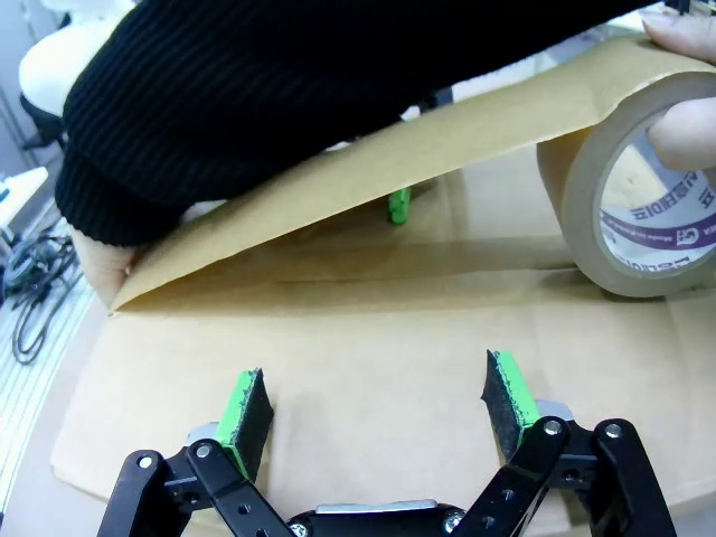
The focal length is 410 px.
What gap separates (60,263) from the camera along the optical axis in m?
0.611

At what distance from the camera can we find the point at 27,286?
61.2 centimetres

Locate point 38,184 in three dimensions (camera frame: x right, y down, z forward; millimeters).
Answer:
(-756, -221, 739)

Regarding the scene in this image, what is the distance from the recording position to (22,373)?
500 mm

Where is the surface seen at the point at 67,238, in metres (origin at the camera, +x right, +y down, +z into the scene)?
(-0.575, -0.076, 0.665)

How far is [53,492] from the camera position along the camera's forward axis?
228mm

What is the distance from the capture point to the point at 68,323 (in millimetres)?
552

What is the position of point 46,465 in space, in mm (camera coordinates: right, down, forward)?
(-262, 159, 245)

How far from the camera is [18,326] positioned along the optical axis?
57.0 cm

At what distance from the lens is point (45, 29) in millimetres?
1681

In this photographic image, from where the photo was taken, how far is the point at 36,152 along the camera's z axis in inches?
86.11

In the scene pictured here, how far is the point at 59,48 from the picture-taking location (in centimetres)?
39.2

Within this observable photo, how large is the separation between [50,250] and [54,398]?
1.646ft
